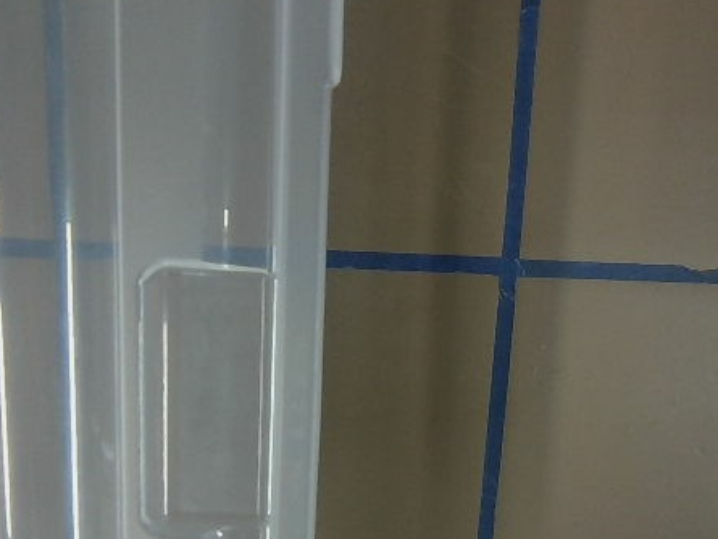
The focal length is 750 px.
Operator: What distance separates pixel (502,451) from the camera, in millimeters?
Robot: 434 millimeters
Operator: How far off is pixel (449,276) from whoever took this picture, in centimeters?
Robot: 41.5 centimeters
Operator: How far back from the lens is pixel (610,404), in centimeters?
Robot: 43.1 centimeters
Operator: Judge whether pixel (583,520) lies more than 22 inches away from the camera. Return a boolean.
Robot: false
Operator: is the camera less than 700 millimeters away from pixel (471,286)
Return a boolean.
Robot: true
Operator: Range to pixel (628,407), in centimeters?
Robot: 43.2 centimeters
